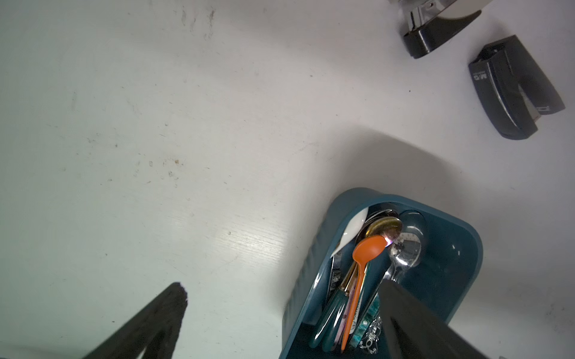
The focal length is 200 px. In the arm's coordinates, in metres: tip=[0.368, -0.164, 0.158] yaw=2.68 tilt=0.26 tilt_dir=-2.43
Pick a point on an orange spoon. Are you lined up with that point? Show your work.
Orange spoon: pixel (372, 246)
Where the gripper would land: (272, 193)
Gap right in the picture ≈ 0.112 m
Gap up in the picture ≈ -0.055 m
Picture right, in the arm's axes = (cos(yaw), sin(yaw)) = (cos(2.68), sin(2.68)) = (-0.895, 0.445)
Picture up, in the arm's axes = (-sin(yaw), cos(yaw)) = (-0.445, -0.895)
Move = gap right × picture right + gap up × picture up = 0.112 × (-0.895, 0.445) + (-0.055) × (-0.445, -0.895) = (-0.076, 0.099) m
Goal = tip + move = (0.368, -0.164) + (-0.076, 0.099) = (0.292, -0.065) m
Length of the move = √((-0.076)² + 0.099²) = 0.125 m
Lined up (within 0.02 m)? 0.125 ≥ 0.02, so no
